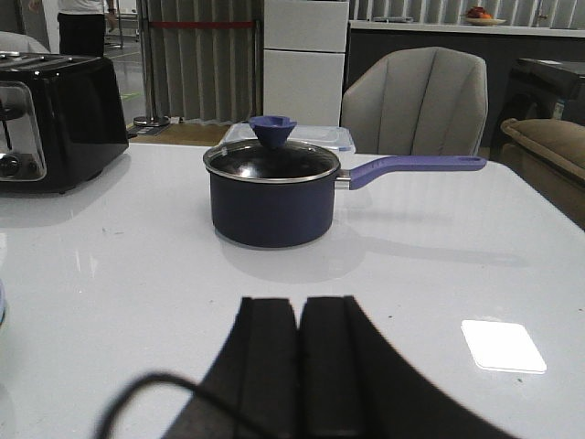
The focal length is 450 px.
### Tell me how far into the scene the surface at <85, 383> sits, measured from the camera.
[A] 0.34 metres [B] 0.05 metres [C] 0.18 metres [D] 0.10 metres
A

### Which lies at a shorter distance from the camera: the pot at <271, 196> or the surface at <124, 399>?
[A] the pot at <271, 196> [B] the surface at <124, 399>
B

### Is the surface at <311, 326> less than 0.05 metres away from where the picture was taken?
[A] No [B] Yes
A

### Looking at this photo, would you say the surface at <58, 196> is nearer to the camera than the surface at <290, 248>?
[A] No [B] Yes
A

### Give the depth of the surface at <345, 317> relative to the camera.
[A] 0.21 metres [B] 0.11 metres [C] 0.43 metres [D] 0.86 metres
B

